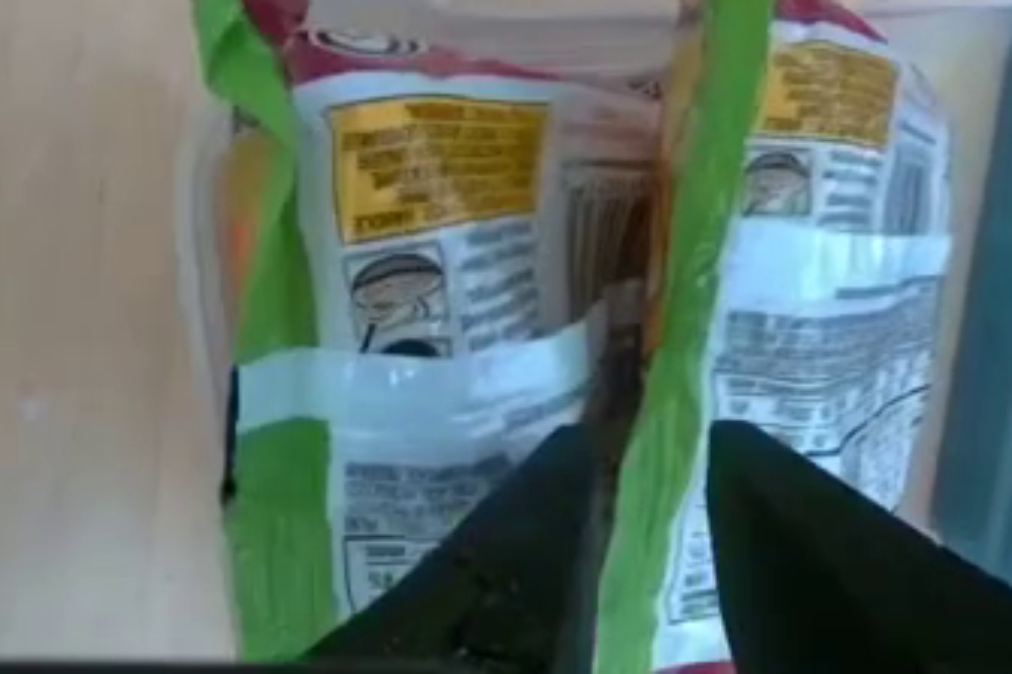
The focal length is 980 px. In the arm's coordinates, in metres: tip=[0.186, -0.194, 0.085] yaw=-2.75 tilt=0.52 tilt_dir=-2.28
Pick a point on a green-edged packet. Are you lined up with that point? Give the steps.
Green-edged packet: at (708, 228)
Going straight down, the gripper lands at: (610, 444)
Gap right in the picture ≈ 0.012 m
Gap up in the picture ≈ 0.025 m
Picture right, in the arm's axes = (cos(yaw), sin(yaw)) = (cos(-2.75), sin(-2.75)) = (-0.924, -0.382)
Picture up, in the arm's axes = (-sin(yaw), cos(yaw)) = (0.382, -0.924)
Move = gap right × picture right + gap up × picture up = 0.012 × (-0.924, -0.382) + 0.025 × (0.382, -0.924) = (-0.002, -0.028) m
New position = tip + move = (0.186, -0.194) + (-0.002, -0.028) = (0.184, -0.222) m
Length of the move = √((-0.002)² + (-0.028)²) = 0.028 m
Lined up (within 0.02 m)? 0.028 ≥ 0.02, so no
